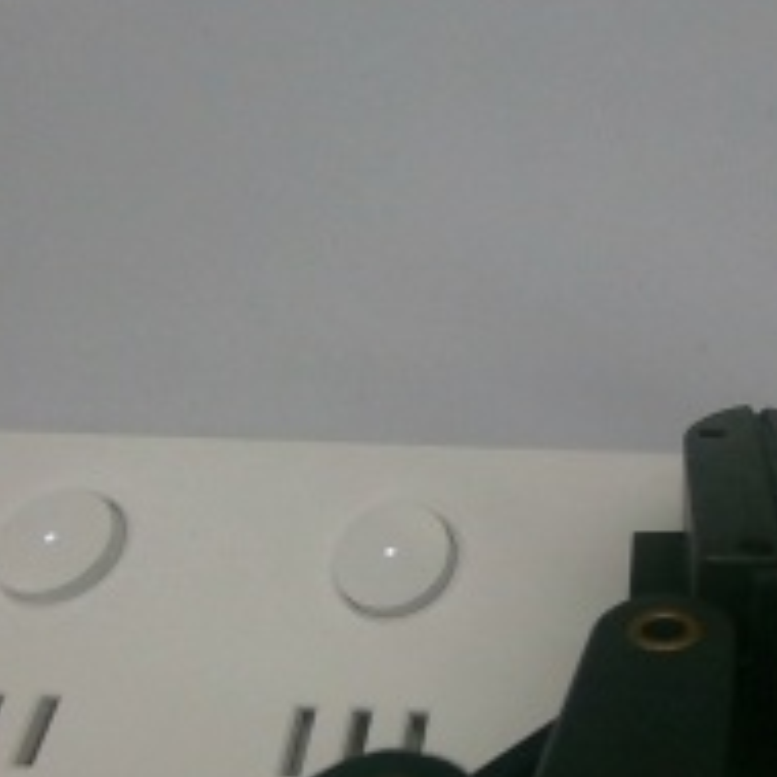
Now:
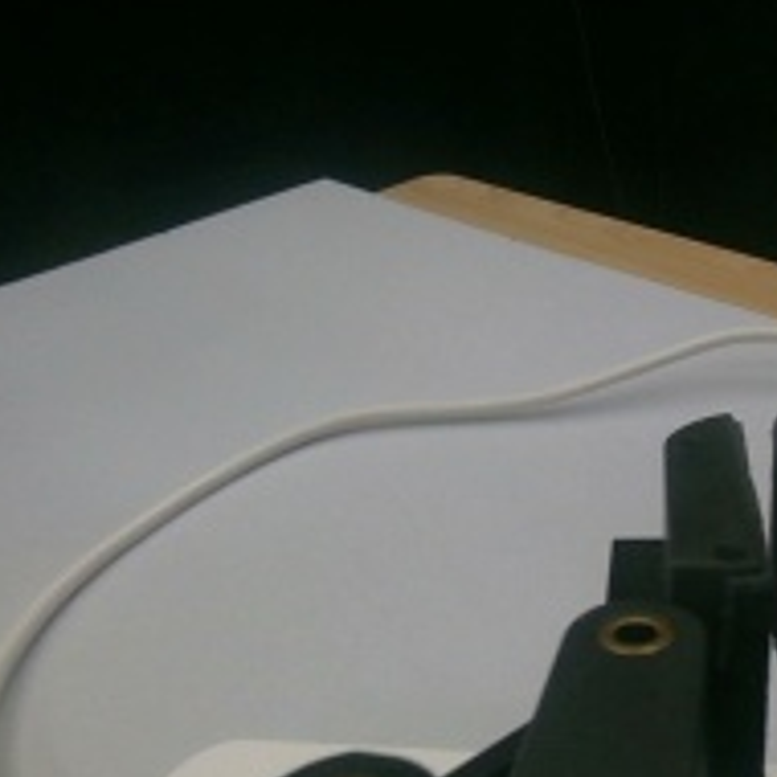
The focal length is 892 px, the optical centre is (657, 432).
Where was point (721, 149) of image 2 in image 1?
out of view
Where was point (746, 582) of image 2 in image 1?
on the gripper
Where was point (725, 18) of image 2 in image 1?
out of view
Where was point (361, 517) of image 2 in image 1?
[163, 65]
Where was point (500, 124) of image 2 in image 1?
out of view
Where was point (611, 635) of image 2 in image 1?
on the gripper
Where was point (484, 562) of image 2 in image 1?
[359, 132]
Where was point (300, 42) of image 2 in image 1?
out of view
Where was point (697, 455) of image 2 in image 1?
on the gripper
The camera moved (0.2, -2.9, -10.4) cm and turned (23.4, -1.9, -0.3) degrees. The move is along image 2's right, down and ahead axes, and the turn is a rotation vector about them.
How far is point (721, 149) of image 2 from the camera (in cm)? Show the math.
In image 1: out of view, so can't triangulate
Depth ≈ 164.8 cm
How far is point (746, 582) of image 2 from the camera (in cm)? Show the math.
In image 1: it moves with the camera, so can't triangulate
Depth ≈ 7.5 cm
